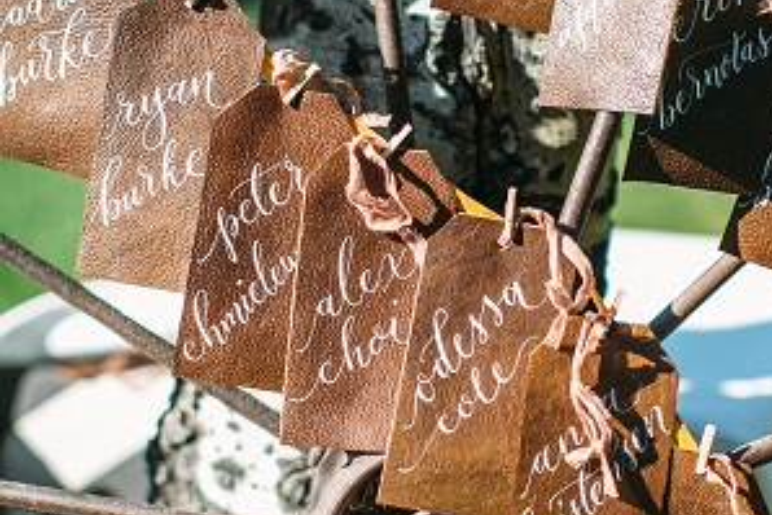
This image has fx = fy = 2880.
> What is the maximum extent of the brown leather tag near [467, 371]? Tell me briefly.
My estimate is 10.9 centimetres.
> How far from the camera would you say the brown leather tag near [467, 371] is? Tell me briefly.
Estimated at 106.3 centimetres.
